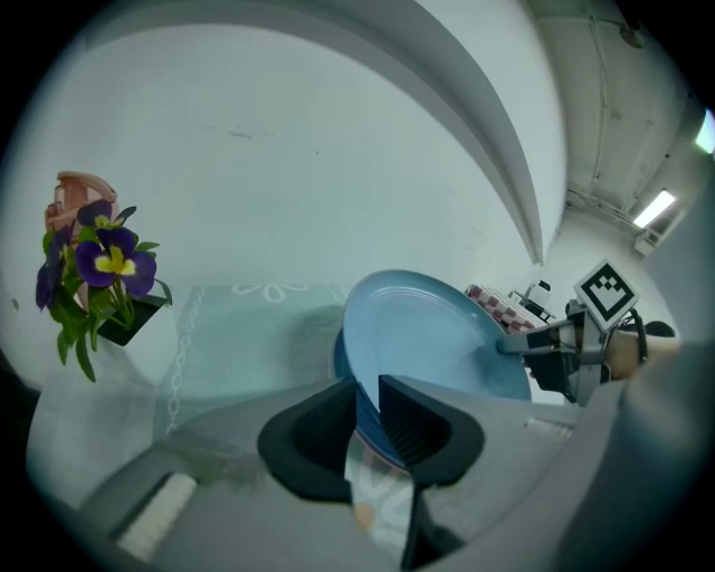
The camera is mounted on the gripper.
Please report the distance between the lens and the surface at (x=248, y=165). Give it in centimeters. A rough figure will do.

27

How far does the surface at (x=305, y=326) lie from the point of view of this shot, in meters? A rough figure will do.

0.24

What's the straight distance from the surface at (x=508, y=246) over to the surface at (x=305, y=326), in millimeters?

1743

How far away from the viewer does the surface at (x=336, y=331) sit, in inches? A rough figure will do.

10

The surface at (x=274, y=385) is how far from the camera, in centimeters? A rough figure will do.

14

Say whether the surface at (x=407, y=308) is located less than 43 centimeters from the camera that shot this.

Yes.

